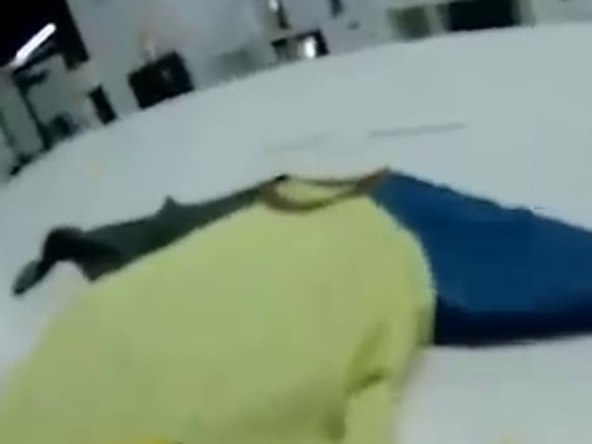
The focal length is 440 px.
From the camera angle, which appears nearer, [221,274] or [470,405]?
[470,405]

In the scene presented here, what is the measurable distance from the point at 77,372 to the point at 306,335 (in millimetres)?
192

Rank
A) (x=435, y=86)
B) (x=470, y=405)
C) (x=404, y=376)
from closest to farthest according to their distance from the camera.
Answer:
(x=470, y=405) < (x=404, y=376) < (x=435, y=86)

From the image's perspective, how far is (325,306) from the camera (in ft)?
0.891

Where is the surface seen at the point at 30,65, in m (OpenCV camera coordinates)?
(-3.809, -2.300, 5.152)

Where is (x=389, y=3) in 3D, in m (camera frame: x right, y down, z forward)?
(0.522, -1.277, 2.266)

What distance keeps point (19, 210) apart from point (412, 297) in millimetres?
1068

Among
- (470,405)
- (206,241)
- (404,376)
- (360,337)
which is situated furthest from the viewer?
(206,241)

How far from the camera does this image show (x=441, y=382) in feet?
0.652

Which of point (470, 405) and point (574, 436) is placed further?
point (470, 405)

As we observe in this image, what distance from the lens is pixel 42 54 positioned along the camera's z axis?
5.020m

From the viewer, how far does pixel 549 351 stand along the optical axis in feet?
0.615

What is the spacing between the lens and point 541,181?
1.040 ft

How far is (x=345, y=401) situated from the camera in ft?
0.674

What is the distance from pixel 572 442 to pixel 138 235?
45.2 cm

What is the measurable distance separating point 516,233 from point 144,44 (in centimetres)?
299.4

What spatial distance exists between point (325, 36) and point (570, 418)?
249.7 cm

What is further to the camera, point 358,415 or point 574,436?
point 358,415

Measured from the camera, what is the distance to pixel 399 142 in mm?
474

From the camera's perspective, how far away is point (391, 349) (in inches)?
8.72

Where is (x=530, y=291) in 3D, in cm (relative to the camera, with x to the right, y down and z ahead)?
(12.7, 3.6, 21.1)

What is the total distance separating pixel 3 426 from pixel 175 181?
1.386 ft

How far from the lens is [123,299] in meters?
0.371
